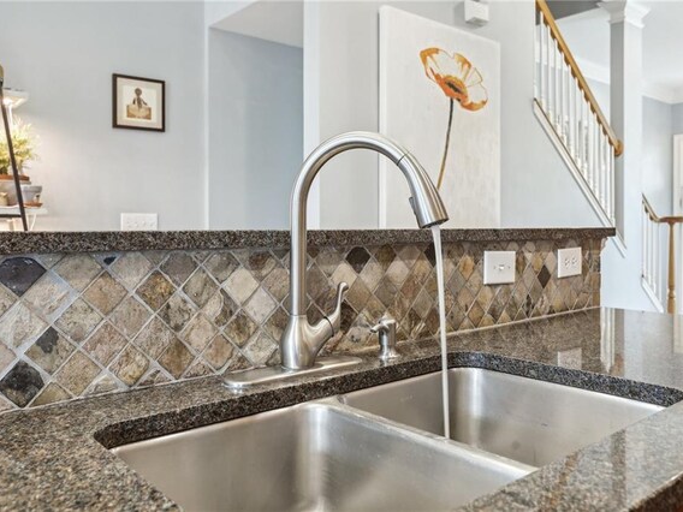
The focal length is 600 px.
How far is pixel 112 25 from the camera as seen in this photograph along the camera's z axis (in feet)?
9.48

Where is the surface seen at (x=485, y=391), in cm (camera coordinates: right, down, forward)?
(25, 24, 105)

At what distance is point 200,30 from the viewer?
3179 mm

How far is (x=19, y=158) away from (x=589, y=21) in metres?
4.47

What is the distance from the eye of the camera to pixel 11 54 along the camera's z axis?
103 inches

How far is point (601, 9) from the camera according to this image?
4.39 meters

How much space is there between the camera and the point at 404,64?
2.73 m

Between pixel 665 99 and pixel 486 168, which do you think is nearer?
pixel 486 168

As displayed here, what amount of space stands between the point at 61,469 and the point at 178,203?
2648 mm

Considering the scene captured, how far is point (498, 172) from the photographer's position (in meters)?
3.23

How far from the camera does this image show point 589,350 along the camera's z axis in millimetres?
1093

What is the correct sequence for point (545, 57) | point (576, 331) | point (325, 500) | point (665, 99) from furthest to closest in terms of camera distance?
point (665, 99), point (545, 57), point (576, 331), point (325, 500)

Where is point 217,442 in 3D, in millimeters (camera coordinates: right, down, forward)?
(-158, 237, 760)

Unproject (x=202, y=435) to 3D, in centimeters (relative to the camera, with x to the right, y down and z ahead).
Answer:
(-17, 22, 75)

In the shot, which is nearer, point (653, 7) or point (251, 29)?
point (251, 29)

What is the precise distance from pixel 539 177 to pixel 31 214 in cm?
274

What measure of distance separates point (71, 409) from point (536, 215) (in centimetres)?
328

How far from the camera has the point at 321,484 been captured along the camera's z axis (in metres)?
0.82

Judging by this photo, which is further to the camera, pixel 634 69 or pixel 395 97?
pixel 634 69

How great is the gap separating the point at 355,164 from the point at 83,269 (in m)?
1.87

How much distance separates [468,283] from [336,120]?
143cm

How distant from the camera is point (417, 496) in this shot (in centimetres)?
72

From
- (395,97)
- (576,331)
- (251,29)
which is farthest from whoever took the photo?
(251,29)
